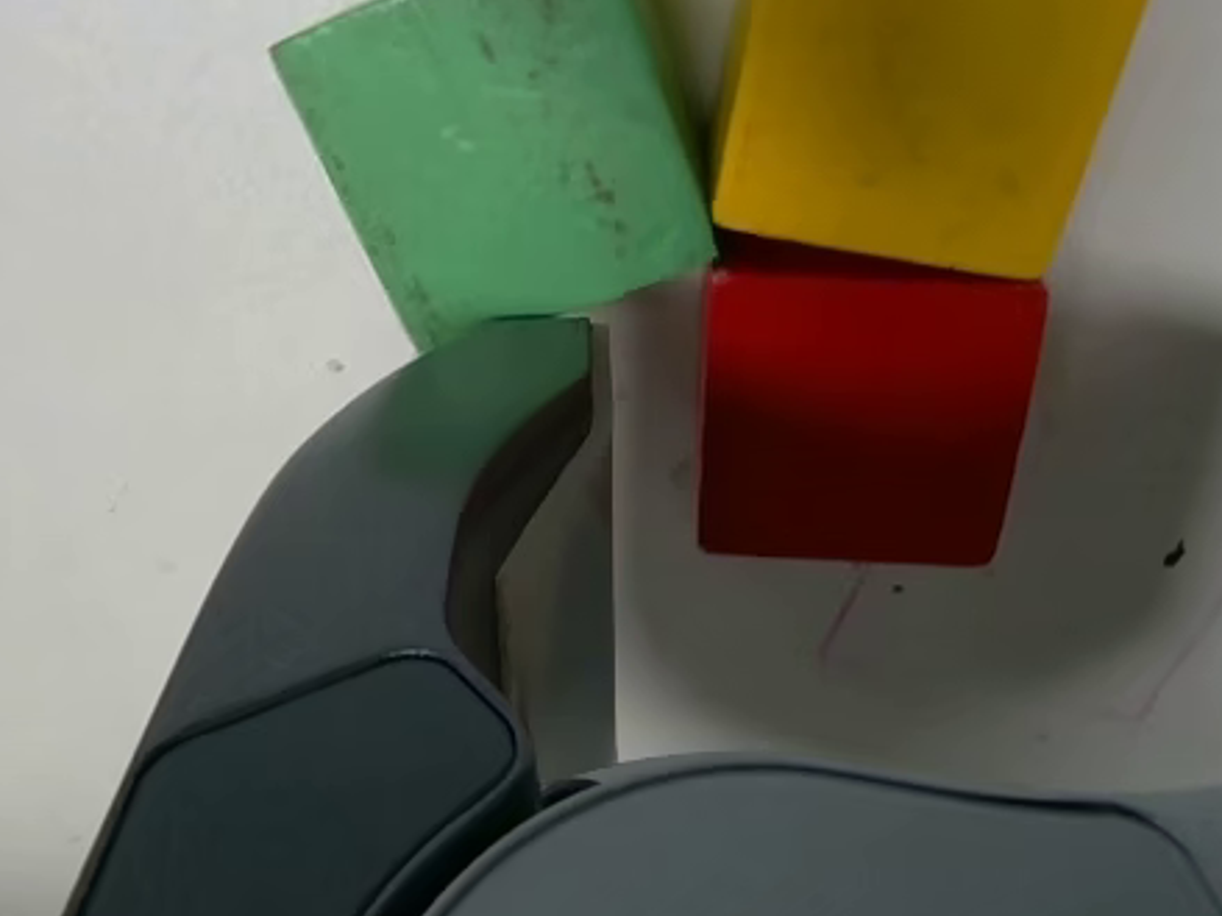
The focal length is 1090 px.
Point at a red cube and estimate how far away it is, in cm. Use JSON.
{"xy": [858, 410], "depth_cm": 13.6}
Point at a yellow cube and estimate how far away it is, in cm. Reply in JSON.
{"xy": [942, 51], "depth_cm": 11.7}
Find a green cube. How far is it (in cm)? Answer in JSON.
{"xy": [499, 115], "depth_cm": 12.3}
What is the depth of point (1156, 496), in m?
0.182
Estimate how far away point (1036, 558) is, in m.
0.190
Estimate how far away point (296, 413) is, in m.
0.187
